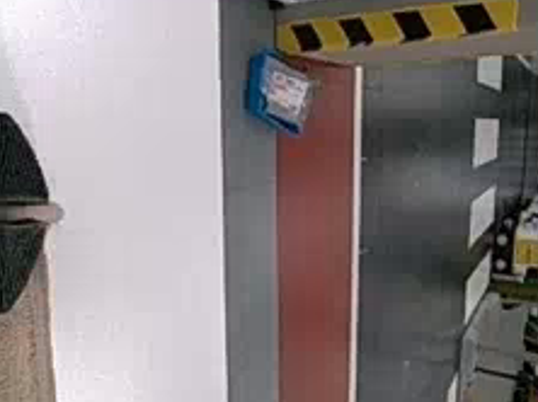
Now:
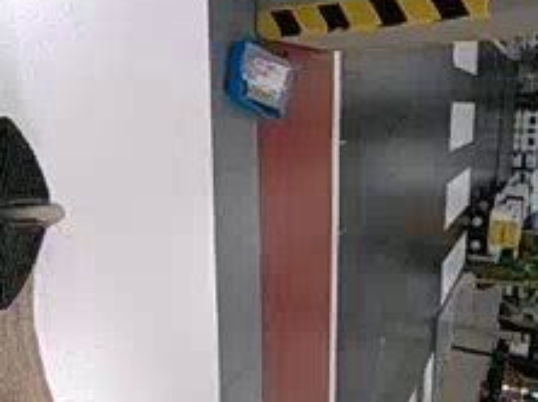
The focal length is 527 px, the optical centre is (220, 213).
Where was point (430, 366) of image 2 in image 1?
[453, 389]
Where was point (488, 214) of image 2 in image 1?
[513, 232]
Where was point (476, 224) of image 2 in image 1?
[500, 242]
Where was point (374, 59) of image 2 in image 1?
[397, 74]
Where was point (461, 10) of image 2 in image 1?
[488, 24]
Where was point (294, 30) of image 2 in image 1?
[314, 45]
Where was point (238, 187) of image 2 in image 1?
[256, 204]
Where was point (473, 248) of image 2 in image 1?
[498, 267]
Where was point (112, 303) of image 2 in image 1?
[101, 350]
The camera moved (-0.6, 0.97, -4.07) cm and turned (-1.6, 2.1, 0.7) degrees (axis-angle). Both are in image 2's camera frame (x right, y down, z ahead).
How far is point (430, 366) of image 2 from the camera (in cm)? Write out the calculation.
Match in image 1: (453, 389)
Lens distortion: small
Corrected for the turn = (453, 389) rotated by (1.6, -2.1, -0.7) degrees = (430, 368)
Shift in y = 368 - 366 = 2 px, too small to triangulate
Depth by eye ≈ 606.5 cm
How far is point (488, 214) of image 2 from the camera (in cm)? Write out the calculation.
Match in image 1: (513, 232)
Lens distortion: small
Corrected for the turn = (513, 232) rotated by (1.6, -2.1, -0.7) degrees = (488, 214)
Shift in x = 488 - 488 = 0 px, too small to triangulate
Depth by eye ≈ 822.9 cm
